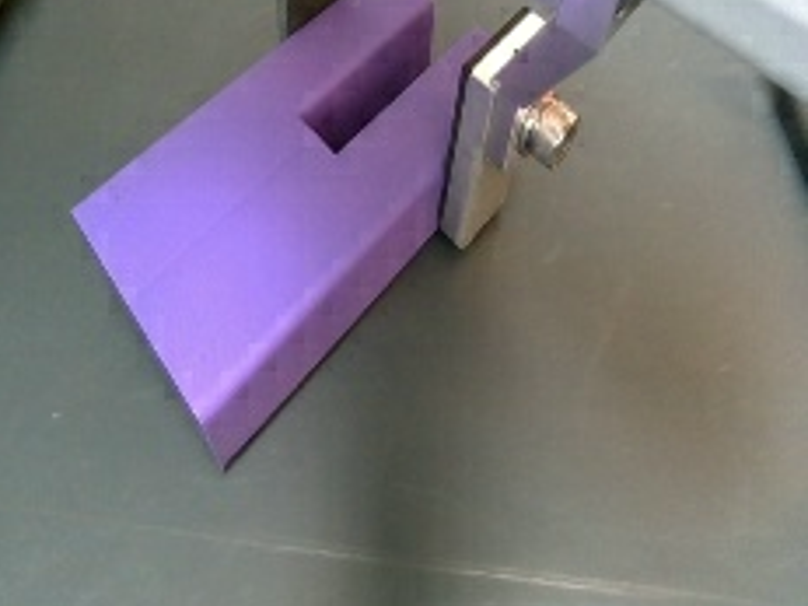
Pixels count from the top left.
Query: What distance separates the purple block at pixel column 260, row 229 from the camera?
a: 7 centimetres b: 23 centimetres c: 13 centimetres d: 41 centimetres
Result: c
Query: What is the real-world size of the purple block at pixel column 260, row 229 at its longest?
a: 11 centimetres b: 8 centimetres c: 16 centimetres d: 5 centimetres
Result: a
